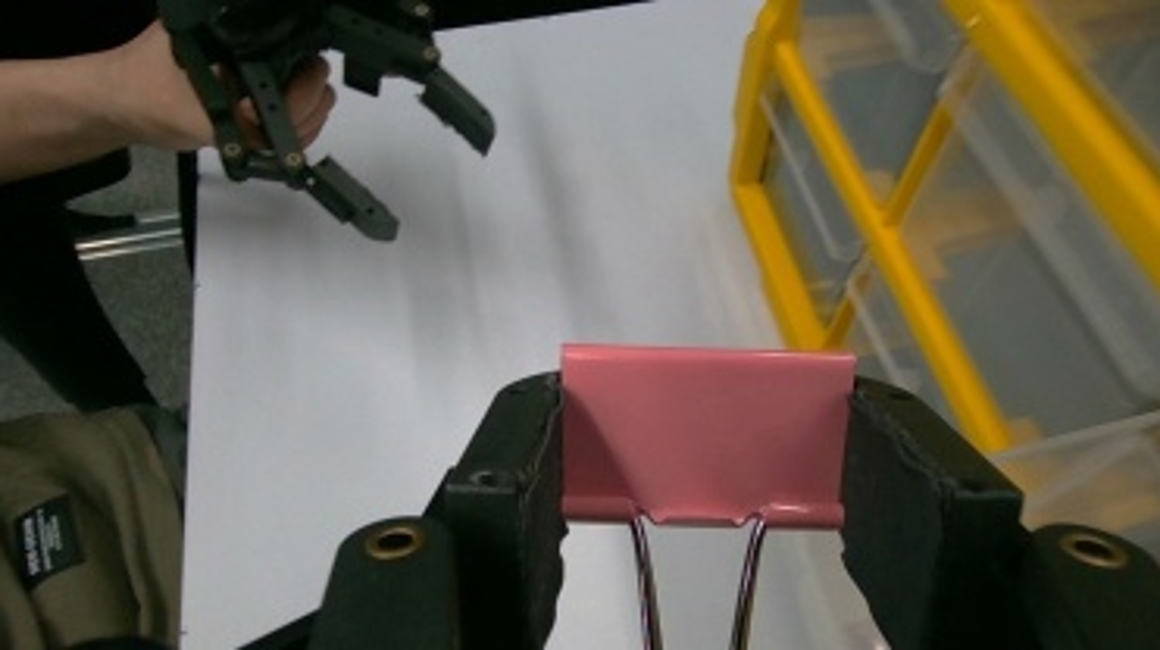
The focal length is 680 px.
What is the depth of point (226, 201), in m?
0.43
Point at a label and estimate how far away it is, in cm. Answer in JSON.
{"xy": [42, 526], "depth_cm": 37.0}
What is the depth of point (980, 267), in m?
0.23
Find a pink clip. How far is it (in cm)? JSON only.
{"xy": [705, 429], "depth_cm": 9.7}
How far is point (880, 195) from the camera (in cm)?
27.8
